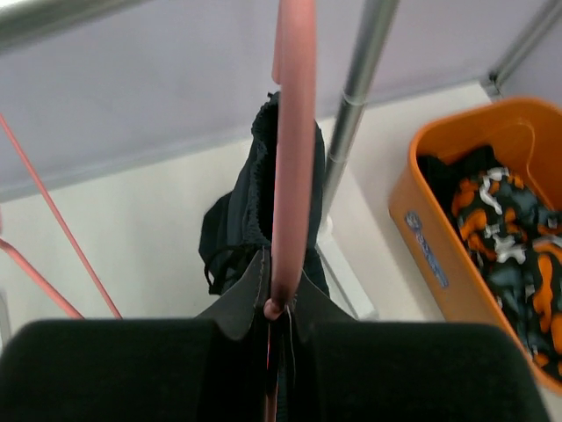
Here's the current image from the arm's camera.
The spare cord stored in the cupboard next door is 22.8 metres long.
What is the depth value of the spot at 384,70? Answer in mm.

659 mm

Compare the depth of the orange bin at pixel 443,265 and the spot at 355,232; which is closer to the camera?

the orange bin at pixel 443,265

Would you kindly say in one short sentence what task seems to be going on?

The gripper seems to be handling clothes on hangers at a rack.

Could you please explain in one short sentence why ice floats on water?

Ice floats because it is less dense than liquid water.

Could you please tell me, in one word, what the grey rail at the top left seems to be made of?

Metal

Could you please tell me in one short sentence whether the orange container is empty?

No, it has patterned fabric inside.

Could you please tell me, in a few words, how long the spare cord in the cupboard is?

22.8 metres

